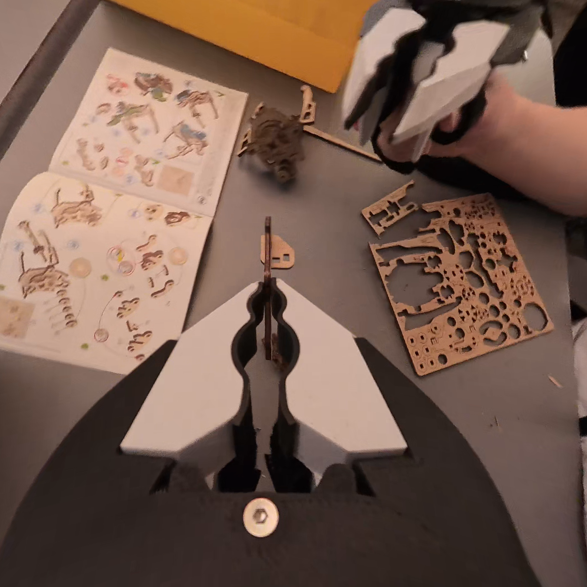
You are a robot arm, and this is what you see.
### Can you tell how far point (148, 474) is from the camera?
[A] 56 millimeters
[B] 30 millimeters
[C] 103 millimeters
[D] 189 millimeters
[A]

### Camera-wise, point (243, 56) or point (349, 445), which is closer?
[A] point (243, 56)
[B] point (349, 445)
[B]

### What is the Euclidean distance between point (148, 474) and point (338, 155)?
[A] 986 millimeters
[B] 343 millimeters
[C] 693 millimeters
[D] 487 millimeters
[B]

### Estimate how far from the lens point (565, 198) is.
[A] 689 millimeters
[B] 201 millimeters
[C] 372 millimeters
[C]

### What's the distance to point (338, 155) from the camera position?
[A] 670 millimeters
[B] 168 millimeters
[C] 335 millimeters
[C]

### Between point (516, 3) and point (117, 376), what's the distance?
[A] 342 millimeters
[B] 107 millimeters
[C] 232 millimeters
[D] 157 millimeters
[A]

